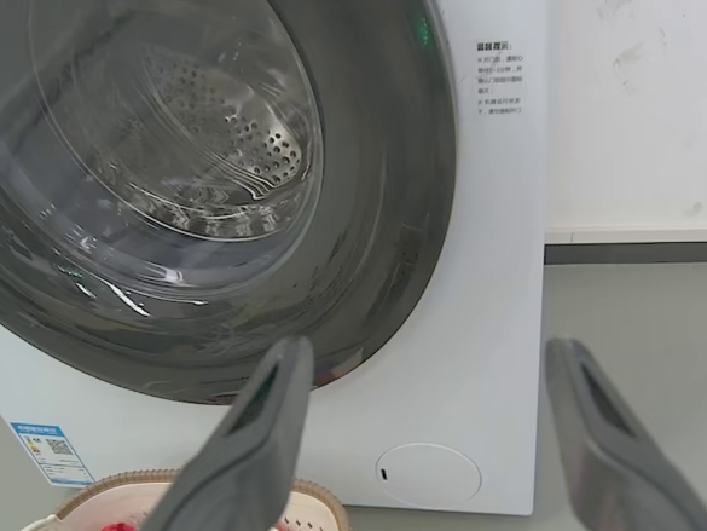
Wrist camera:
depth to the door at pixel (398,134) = 15.3 inches
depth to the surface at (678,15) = 34.4 inches
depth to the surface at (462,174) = 17.2 inches
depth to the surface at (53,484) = 30.8 inches
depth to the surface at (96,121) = 21.4 inches
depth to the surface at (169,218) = 22.8 inches
